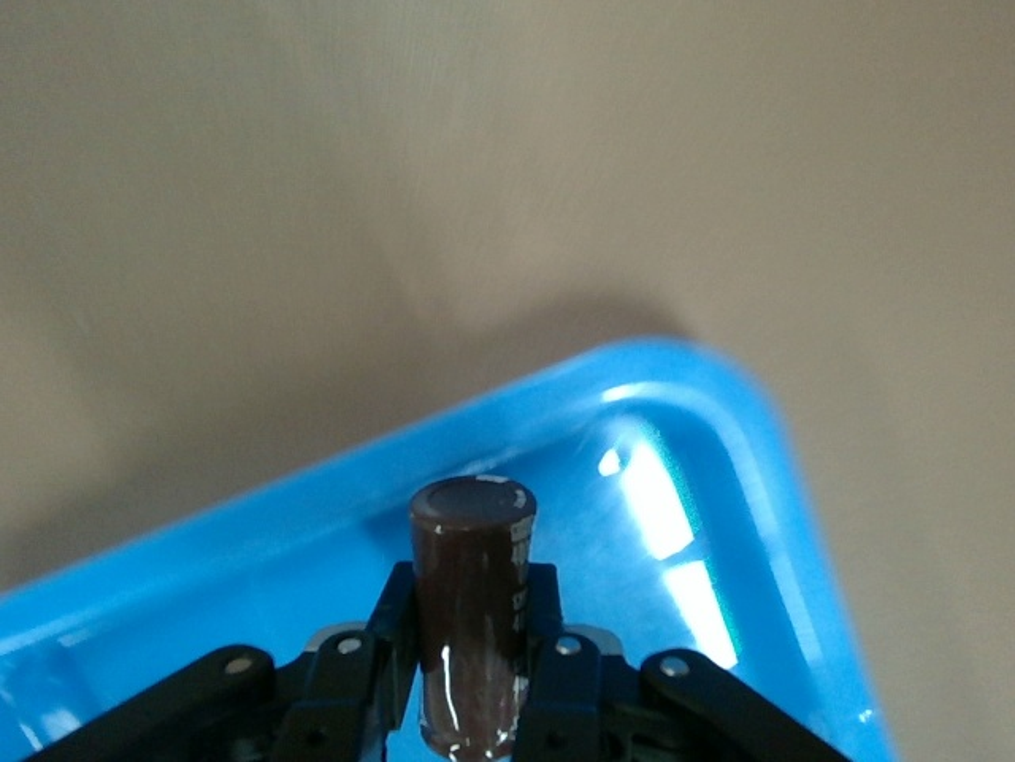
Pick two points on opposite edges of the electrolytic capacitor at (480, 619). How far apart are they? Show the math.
Actual size ≈ 2.3 cm
Edges: (419, 619), (524, 619)
Size in pixels = 524 − 419 = 105 px
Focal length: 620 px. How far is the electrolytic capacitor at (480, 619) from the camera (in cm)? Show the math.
Depth = focal length × actual size / size in pixels = 620 × 2.3 / 105 = 13.6 cm
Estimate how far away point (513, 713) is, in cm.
13.9
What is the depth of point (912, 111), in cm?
16.6
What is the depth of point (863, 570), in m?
0.189
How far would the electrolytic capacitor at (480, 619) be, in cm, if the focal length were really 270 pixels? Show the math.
Depth = focal length × actual size / size in pixels = 270 × 2.3 / 105 = 5.9 cm
